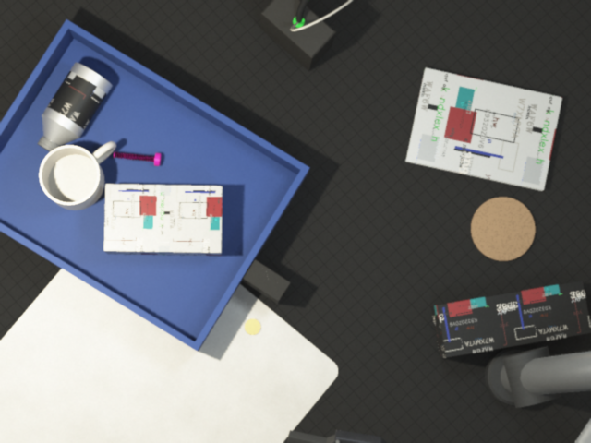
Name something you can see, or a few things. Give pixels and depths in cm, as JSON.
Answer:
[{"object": "box", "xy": [163, 220], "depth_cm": 222.4}]

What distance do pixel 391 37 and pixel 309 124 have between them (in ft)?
0.57

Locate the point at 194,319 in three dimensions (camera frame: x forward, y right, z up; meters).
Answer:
(2.281, -0.144, -0.140)

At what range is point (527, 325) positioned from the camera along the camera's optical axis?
2.23 meters

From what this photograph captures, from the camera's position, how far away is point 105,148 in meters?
2.23

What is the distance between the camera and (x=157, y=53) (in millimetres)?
2316

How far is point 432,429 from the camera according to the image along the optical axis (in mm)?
2282

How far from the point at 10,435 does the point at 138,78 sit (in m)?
0.54

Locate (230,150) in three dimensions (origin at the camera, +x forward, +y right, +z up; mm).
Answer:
(2304, -94, 102)

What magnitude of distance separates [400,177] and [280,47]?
0.26 m

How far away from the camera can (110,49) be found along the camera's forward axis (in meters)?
2.24

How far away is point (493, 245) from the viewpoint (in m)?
2.30

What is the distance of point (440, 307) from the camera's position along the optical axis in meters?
2.23

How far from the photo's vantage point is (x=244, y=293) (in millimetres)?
2289

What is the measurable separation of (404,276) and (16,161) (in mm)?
583
